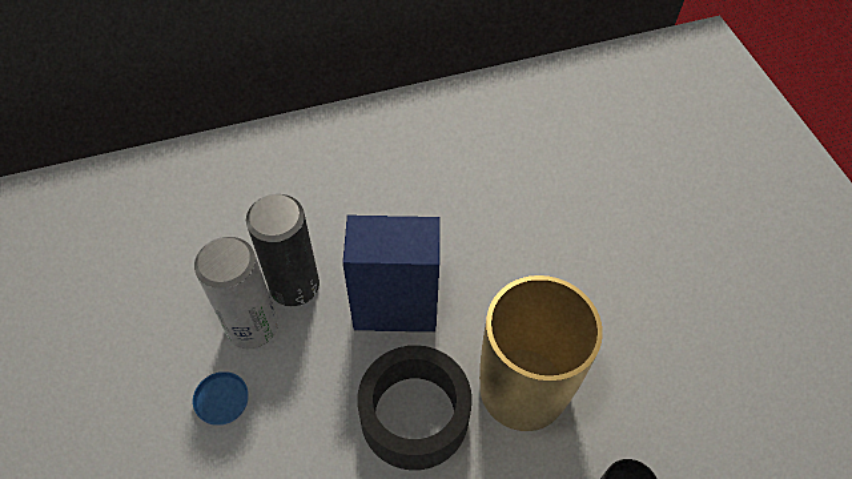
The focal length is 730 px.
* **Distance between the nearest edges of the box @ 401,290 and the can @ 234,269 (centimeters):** 7.7 cm
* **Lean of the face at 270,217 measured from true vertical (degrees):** 90°
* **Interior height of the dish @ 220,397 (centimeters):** 0.7 cm
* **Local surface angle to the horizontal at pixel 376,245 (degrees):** 0°
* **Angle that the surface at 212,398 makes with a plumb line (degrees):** 90°
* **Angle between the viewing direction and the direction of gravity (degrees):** 33°
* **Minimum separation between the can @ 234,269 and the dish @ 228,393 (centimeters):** 2.9 cm
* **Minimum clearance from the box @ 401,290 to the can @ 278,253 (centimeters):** 3.9 cm
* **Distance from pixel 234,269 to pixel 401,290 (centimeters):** 15.1 cm
